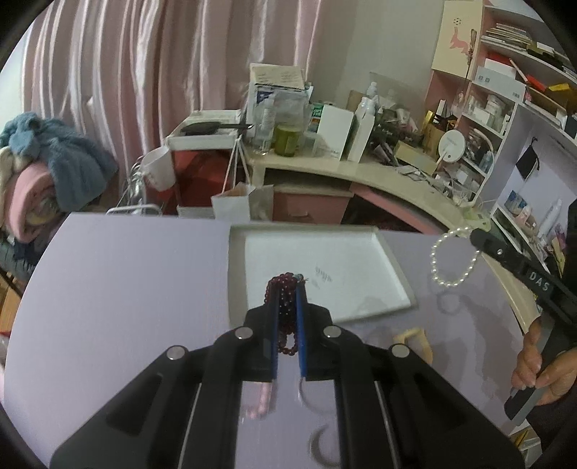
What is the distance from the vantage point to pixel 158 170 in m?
0.516

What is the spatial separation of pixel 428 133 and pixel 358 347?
123.6cm

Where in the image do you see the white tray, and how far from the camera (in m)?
(393, 278), 0.379 m

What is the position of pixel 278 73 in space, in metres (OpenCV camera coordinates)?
(-0.031, -0.580, 0.636)

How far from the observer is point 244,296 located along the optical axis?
311 mm

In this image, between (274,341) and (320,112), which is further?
(320,112)

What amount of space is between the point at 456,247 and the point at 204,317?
63.8cm

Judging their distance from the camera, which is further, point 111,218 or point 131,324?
point 111,218

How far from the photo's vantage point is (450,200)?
0.755 m

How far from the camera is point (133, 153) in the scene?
81.8 cm

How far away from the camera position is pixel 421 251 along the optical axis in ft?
1.493

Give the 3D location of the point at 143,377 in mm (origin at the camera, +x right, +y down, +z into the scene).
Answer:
(-42, 41, 44)

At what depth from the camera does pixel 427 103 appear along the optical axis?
90.1cm

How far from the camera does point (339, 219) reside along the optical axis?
0.891 meters

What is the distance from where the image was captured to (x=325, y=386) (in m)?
0.232

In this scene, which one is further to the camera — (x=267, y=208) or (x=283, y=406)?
(x=267, y=208)

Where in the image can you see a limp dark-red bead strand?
(285, 307)

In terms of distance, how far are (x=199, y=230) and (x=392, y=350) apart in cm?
39.2

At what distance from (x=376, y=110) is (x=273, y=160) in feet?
1.839
